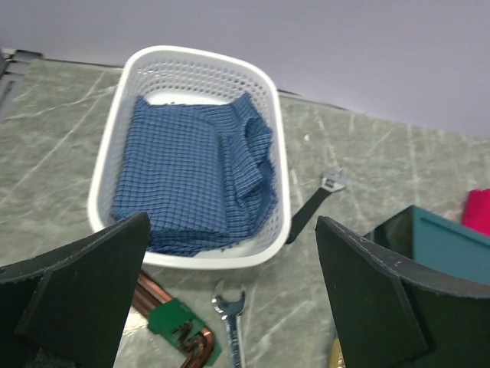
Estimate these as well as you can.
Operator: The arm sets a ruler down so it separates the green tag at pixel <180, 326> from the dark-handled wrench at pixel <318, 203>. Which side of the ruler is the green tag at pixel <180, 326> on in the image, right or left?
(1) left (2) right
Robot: 1
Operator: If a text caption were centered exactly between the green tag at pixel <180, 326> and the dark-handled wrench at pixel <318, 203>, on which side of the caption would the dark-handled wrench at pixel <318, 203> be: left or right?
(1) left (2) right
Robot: 2
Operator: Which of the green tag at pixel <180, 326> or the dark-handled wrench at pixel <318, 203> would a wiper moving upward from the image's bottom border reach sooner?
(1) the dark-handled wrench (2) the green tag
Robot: 2
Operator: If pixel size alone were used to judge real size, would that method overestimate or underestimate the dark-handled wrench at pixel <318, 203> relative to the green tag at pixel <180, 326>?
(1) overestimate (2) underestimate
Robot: 2
